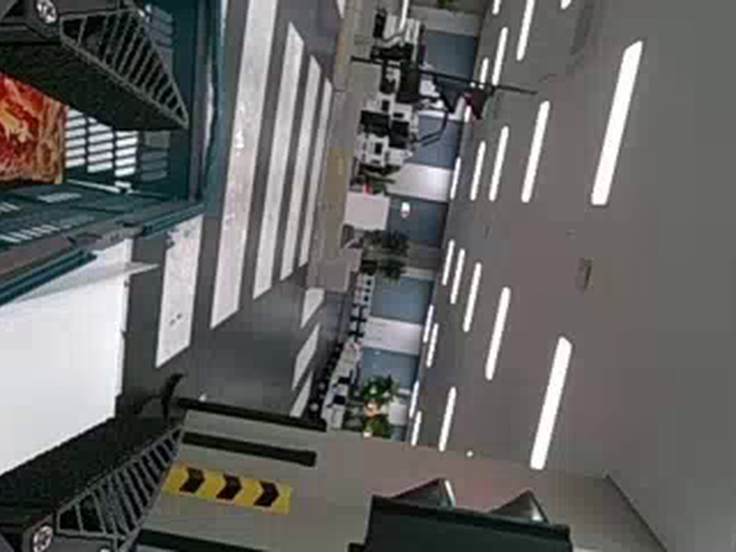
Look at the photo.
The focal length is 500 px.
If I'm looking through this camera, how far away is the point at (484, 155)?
About 10.03m from the camera.
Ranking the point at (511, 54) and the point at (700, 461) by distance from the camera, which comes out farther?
The point at (511, 54) is deeper.
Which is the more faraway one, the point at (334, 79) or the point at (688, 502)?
The point at (334, 79) is further.
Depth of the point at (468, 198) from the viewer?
I'd estimate 11.26m.
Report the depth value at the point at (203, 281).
I'd estimate 3.03m.
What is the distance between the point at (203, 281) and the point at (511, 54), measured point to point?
Around 8.14m, point to point.
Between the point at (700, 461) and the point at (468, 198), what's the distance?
Around 9.32m.
